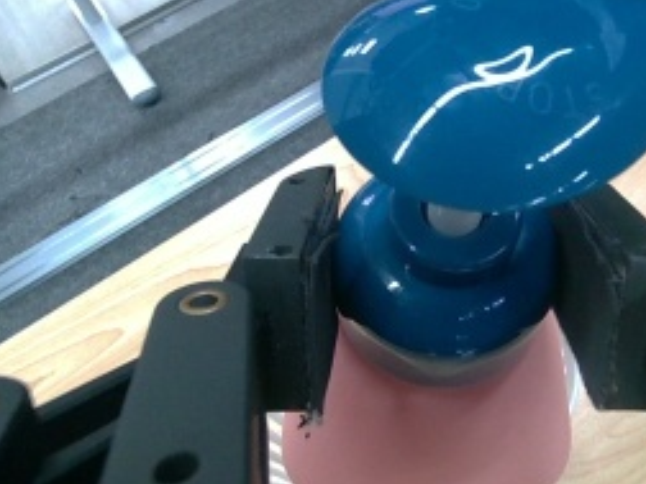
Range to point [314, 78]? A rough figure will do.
That's 1.4 meters.
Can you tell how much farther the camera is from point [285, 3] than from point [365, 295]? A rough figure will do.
Around 1.4 meters, I think.
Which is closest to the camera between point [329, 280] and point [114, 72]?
It looks like point [329, 280] is nearer.
